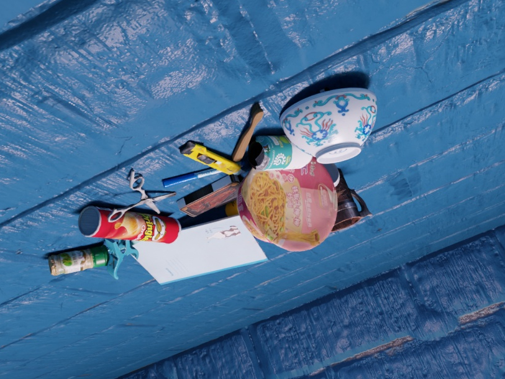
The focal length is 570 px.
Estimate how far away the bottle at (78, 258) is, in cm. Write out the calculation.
Edges: (49, 266), (108, 254)
True span across the view ≈ 11.5 cm
Apparent span = sqrt((108 - 49)^2 + (266 - 254)^2) = 60 px
Depth = focal length * true span / apparent span = 570 * 11.5 / 60 = 109.2 cm
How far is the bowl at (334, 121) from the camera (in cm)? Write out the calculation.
Edges: (279, 118), (376, 118)
True span across the view ≈ 14.3 cm
Apparent span = 376 - 279 = 97 px
Depth = focal length * true span / apparent span = 570 * 14.3 / 97 = 84.0 cm
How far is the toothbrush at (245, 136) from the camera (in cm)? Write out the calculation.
Edges: (259, 105), (235, 162)
True span across the view ≈ 9.3 cm
Apparent span = sqrt((259 - 235)^2 + (162 - 105)^2) = 62 px
Depth = focal length * true span / apparent span = 570 * 9.3 / 62 = 85.5 cm
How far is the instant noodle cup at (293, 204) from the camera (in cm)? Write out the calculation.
Edges: (237, 204), (337, 204)
True span across the view ≈ 17.2 cm
Apparent span = 337 - 237 = 100 px
Depth = focal length * true span / apparent span = 570 * 17.2 / 100 = 98.0 cm
